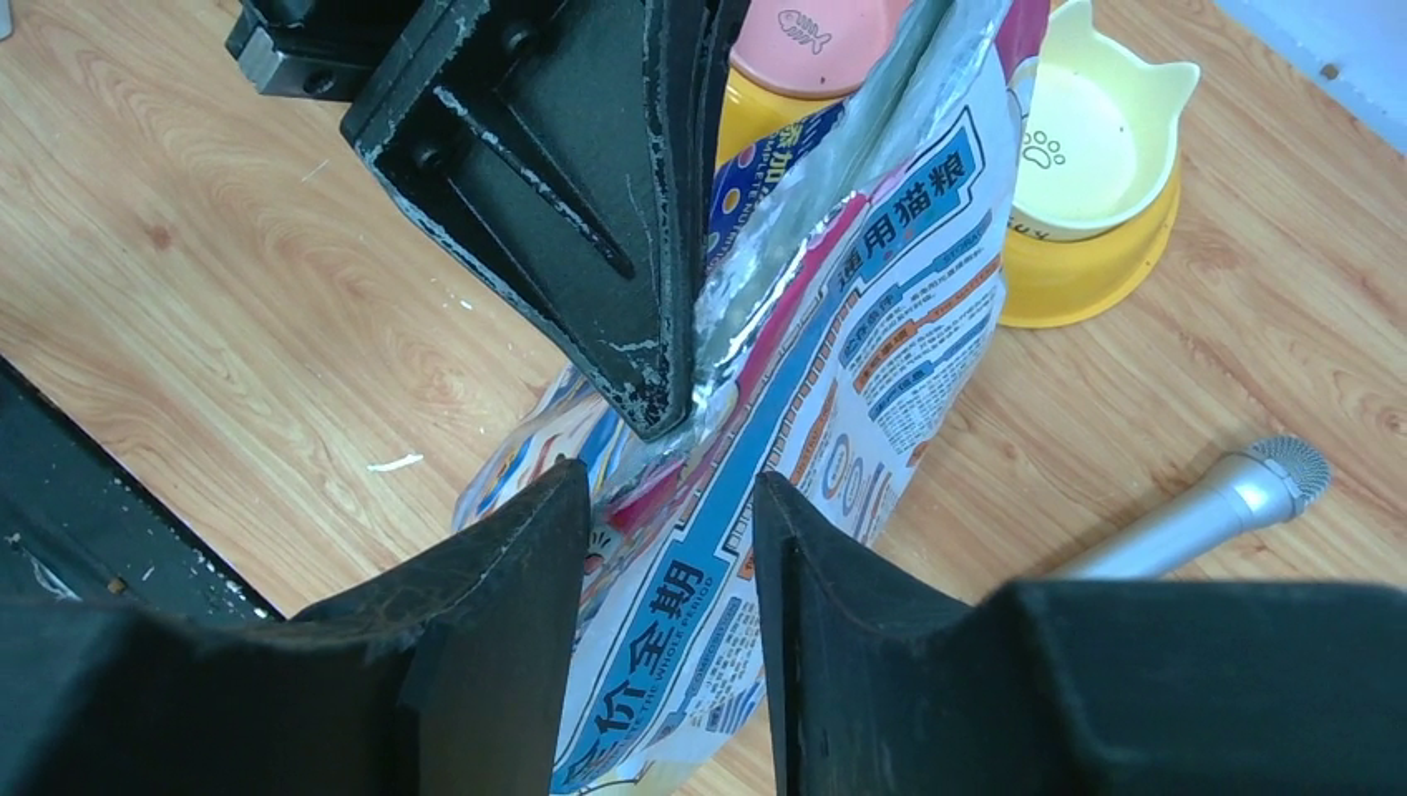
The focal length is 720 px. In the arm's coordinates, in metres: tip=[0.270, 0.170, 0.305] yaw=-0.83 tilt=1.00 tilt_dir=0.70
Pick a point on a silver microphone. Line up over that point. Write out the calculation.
Silver microphone: at (1263, 485)
Spot straight below the gripper: (667, 480)
Gap right in the picture ≈ 0.348 m
Gap up in the picture ≈ -0.004 m
Picture right, in the arm's axes = (cos(yaw), sin(yaw)) = (cos(-0.83), sin(-0.83)) = (0.675, -0.738)
Picture up, in the arm's axes = (-sin(yaw), cos(yaw)) = (0.738, 0.675)
Move = gap right · picture right + gap up · picture up = 0.348 · (0.675, -0.738) + (-0.004) · (0.738, 0.675) = (0.232, -0.260) m
New position = tip + move = (0.270, 0.170) + (0.232, -0.260) = (0.502, -0.090) m
Distance to move = √(0.232² + (-0.260)²) = 0.348 m
Already lined up (within 0.02 m)? 0.348 ≥ 0.02, so no
